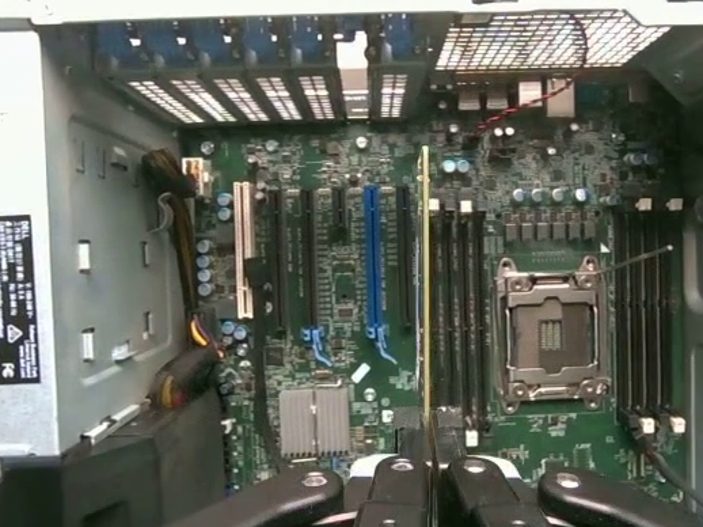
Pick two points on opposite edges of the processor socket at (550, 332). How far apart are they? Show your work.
Real span ≈ 8.3 cm
Opposite edges: (548, 273), (553, 399)
Span in pixels = √((553 − 548)² + (399 − 273)²) = 126 px
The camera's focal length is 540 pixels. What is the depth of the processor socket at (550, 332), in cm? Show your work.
Depth = focal length × real span ÷ span in pixels = 540 × 8.3 ÷ 126 = 35.6 cm
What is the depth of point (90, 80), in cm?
23.6
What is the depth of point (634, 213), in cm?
35.4
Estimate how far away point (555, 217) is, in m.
0.353
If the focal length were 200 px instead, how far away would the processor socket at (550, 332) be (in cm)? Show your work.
Depth = focal length × real span ÷ span in pixels = 200 × 8.3 ÷ 126 = 13.2 cm
